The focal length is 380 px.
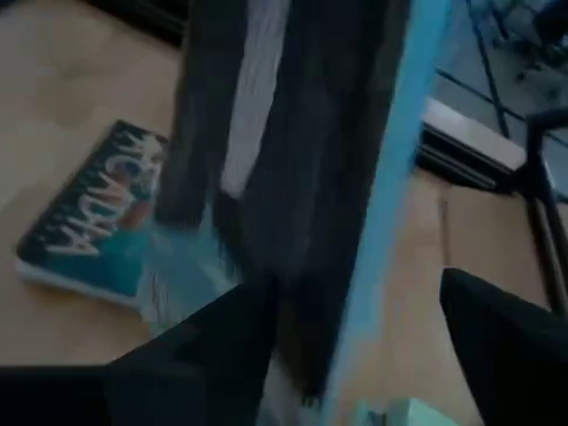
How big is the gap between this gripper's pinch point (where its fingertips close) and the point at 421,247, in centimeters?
32.6

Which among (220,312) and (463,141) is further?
(463,141)

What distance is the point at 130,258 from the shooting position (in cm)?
28.6

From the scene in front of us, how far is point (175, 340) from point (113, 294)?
22.8cm

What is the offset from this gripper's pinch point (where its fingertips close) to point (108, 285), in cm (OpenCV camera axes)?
(-13.9, 3.0, 16.3)

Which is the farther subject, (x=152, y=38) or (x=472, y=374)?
(x=152, y=38)

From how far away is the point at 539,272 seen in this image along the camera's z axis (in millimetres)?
392

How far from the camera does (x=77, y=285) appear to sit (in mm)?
267

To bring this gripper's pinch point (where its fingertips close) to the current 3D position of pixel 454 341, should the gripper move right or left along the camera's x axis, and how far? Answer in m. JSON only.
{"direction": "right", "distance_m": 0.021}

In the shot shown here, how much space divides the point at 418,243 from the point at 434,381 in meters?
0.145

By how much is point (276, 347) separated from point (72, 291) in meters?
0.226

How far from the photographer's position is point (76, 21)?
42.8cm

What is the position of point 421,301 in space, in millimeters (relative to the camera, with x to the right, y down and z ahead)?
(135, 87, 365)

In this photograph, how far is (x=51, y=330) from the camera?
25.8 cm

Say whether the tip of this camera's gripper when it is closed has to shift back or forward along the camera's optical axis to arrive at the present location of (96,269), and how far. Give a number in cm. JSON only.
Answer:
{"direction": "forward", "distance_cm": 16.7}

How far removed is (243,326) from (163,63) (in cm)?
42.7

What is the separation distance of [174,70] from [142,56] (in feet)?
0.115

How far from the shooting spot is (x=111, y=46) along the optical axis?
42.5 centimetres

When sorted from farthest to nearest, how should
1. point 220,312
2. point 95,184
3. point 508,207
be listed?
point 508,207, point 95,184, point 220,312

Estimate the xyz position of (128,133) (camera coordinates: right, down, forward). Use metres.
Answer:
(-0.139, -0.072, 0.363)

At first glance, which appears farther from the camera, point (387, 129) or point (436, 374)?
point (436, 374)

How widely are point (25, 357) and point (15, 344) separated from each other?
10 mm

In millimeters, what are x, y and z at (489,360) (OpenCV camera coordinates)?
(43, 31, 75)

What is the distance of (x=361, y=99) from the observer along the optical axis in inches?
3.19

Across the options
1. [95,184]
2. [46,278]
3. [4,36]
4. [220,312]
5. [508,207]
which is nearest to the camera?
[220,312]

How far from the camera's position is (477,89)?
2250 millimetres

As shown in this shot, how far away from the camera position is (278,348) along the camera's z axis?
9.9 cm
